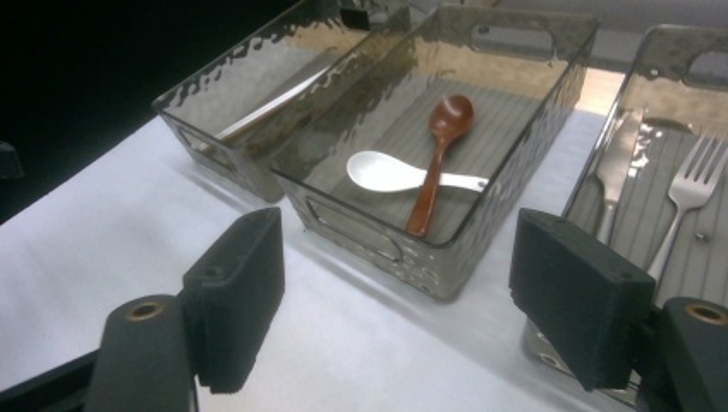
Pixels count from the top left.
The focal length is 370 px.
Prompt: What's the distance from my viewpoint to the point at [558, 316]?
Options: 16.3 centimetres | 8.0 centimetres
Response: 8.0 centimetres

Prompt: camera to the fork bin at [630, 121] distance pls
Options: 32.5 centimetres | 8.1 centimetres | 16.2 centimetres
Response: 32.5 centimetres

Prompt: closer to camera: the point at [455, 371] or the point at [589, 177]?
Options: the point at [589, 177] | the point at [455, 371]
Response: the point at [455, 371]

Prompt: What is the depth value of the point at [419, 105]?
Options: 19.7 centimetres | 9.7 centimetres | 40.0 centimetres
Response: 40.0 centimetres

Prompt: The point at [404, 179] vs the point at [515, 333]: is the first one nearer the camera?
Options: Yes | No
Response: No

